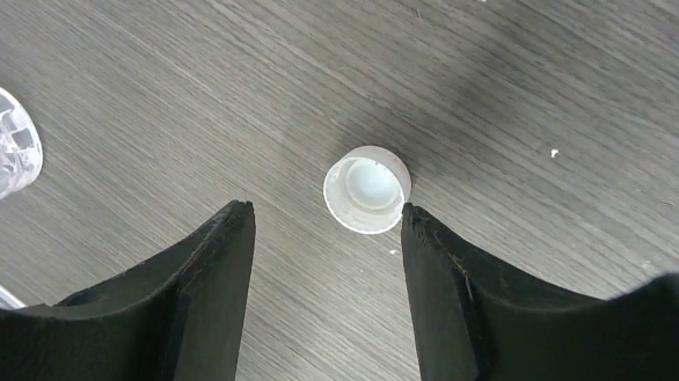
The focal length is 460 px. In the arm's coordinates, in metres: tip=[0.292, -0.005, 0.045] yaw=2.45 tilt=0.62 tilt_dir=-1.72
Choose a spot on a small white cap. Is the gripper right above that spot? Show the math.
Small white cap: at (367, 183)
Going straight down, the gripper lands at: (349, 188)
Error right in the picture: about 0.006 m
Error up in the picture: about 0.001 m
Picture right, in the arm's axes = (cos(yaw), sin(yaw)) = (cos(2.45), sin(2.45)) = (-0.770, 0.638)
Picture up, in the arm's axes = (-sin(yaw), cos(yaw)) = (-0.638, -0.770)
Move = error right * picture right + error up * picture up = 0.006 * (-0.770, 0.638) + 0.001 * (-0.638, -0.770) = (-0.005, 0.003) m
Goal = tip + move = (0.292, -0.005) + (-0.005, 0.003) = (0.287, -0.002) m
Length of the move = sqrt((-0.005)^2 + 0.003^2) = 0.006 m
Lined up (within 0.02 m)? 0.006 < 0.02, so yes
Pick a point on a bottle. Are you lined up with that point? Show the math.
Bottle: at (2, 140)
Going straight down, the gripper lands at: (349, 188)
Error right in the picture: about -0.181 m
Error up in the picture: about -0.001 m
Picture right, in the arm's axes = (cos(yaw), sin(yaw)) = (cos(2.45), sin(2.45)) = (-0.770, 0.638)
Picture up, in the arm's axes = (-sin(yaw), cos(yaw)) = (-0.638, -0.770)
Move = error right * picture right + error up * picture up = -0.181 * (-0.770, 0.638) + (-0.001) * (-0.638, -0.770) = (0.140, -0.115) m
Goal = tip + move = (0.292, -0.005) + (0.140, -0.115) = (0.432, -0.120) m
Length of the move = sqrt(0.140^2 + (-0.115)^2) = 0.181 m
Lined up (within 0.02 m)? 0.181 >= 0.02, so no
